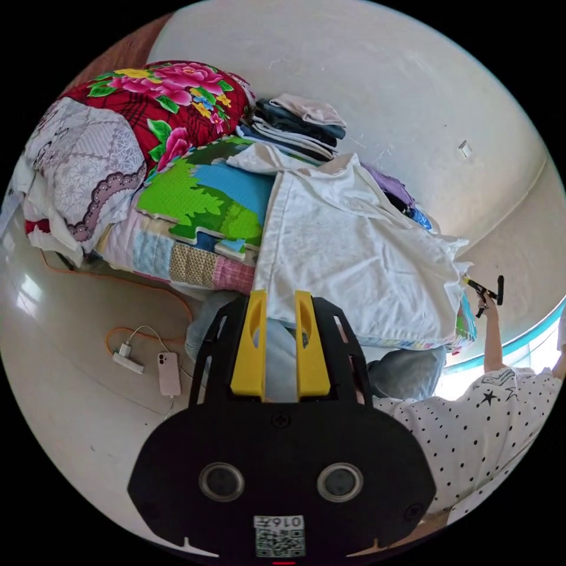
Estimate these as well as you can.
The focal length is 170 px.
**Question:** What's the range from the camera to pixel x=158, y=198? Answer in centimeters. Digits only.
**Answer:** 25.1

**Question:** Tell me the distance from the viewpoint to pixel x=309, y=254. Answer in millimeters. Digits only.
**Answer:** 335

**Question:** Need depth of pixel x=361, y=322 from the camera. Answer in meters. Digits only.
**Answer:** 0.348

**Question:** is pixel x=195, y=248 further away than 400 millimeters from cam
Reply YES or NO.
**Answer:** NO

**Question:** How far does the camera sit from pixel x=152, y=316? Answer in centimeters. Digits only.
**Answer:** 76.6

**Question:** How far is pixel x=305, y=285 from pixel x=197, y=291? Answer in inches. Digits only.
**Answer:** 9.3

